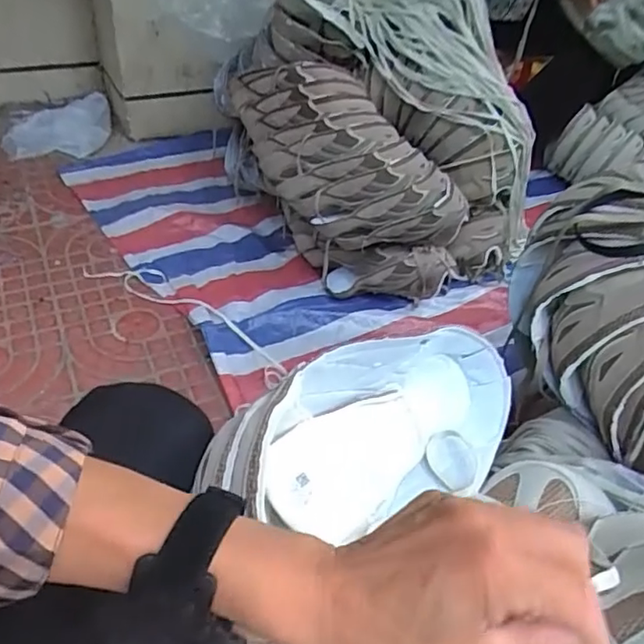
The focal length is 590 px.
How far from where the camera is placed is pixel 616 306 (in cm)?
50.3

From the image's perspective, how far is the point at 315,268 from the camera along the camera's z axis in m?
1.179

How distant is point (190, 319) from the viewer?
1.062 meters

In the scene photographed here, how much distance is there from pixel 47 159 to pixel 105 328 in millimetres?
564

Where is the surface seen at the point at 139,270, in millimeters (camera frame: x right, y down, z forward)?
(-359, -103, 1171)

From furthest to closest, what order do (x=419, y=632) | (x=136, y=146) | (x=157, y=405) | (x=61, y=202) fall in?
(x=136, y=146) > (x=61, y=202) > (x=157, y=405) > (x=419, y=632)

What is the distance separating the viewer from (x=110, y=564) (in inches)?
9.76

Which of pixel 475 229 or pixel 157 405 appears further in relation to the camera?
pixel 475 229

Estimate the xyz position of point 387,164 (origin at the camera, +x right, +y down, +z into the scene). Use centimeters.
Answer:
(10.5, -25.4, 95.5)

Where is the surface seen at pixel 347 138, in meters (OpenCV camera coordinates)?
(0.041, -0.299, 0.962)

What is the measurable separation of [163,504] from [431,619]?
12.2cm

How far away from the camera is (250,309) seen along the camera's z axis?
1.106m

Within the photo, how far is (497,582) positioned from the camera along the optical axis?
9.05 inches

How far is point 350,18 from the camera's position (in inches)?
40.16

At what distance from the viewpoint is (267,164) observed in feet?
3.384

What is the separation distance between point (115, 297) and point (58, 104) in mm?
718

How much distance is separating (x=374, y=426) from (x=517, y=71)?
1260 mm

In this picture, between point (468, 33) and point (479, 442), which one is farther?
point (468, 33)

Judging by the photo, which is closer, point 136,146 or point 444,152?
point 444,152

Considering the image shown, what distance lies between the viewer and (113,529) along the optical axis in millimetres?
247

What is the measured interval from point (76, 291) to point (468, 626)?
1.046 m

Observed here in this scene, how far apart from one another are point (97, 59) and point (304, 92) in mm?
701

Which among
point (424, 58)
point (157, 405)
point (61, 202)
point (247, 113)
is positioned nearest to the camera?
point (157, 405)
